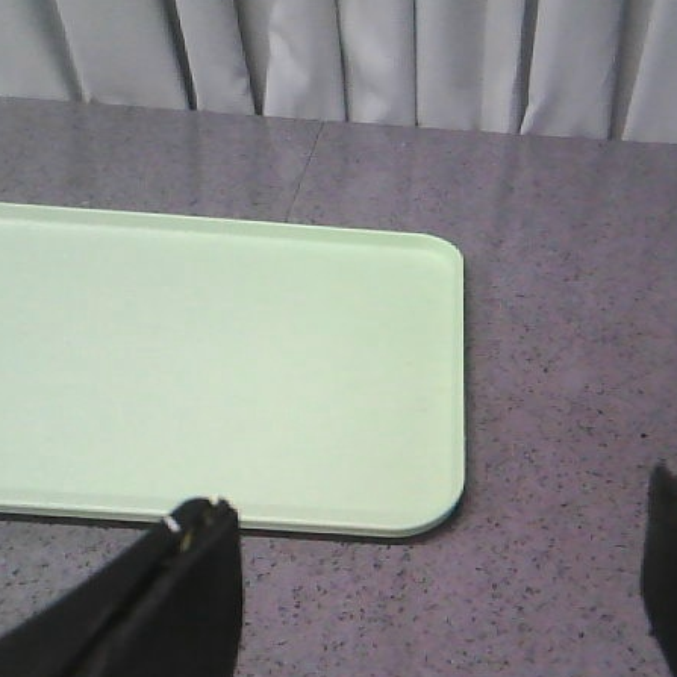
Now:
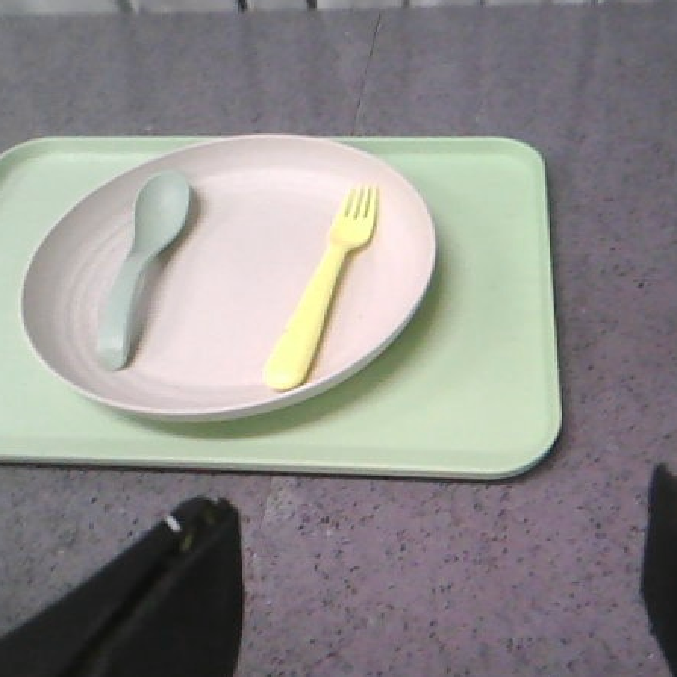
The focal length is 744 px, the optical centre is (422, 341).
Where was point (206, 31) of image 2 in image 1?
[154, 125]
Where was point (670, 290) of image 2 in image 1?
[572, 375]
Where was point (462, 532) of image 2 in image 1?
[360, 590]
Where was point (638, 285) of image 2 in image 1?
[543, 370]
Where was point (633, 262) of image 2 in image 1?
[540, 350]
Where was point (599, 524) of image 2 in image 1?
[495, 585]
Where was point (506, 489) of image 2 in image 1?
[407, 550]
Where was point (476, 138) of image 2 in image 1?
[401, 233]
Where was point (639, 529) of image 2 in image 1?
[534, 590]
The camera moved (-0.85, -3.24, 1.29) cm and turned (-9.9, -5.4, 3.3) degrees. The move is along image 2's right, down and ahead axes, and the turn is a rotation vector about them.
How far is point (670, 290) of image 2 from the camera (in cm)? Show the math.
In image 1: (572, 375)
Lens distortion: small
Corrected for the turn = (572, 375) rotated by (9.9, 5.4, -3.3) degrees = (646, 234)
Parallax in y = 234 - 290 = -56 px
Pixels from centre = 234 - 341 = -107 px
Depth = (focal length * move down - pixels from centre * move ahead) / parallax = (744 * (-3.24) - (-107) * 1.29) / (-56) = (-2410.56 - (-138.03)) / (-56) = -2272.53 / (-56) = 40.6 cm
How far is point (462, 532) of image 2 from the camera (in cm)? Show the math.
In image 1: (360, 590)
Lens distortion: small
Corrected for the turn = (360, 590) rotated by (9.9, 5.4, -3.3) degrees = (442, 454)
Parallax in y = 454 - 532 = -78 px
Pixels from centre = 454 - 341 = 113 px
Depth = (focal length * move down - pixels from centre * move ahead) / parallax = (744 * (-3.24) - 113 * 1.29) / (-78) = (-2410.56 - 145.77) / (-78) = -2556.33 / (-78) = 32.8 cm
